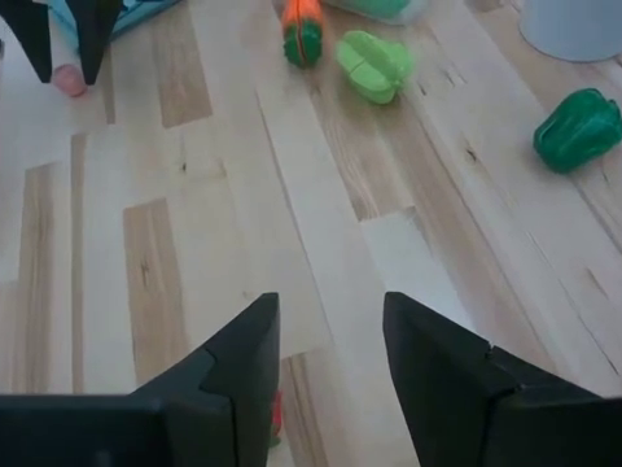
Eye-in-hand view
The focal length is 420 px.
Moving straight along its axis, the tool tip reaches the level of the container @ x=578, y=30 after 275 millimeters.
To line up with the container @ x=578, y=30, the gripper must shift right.
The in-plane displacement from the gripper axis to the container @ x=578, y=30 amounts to 216 millimeters to the right and 92 millimeters up.
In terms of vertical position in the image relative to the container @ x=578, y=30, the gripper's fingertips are further down.
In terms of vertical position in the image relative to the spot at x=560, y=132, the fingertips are further down.
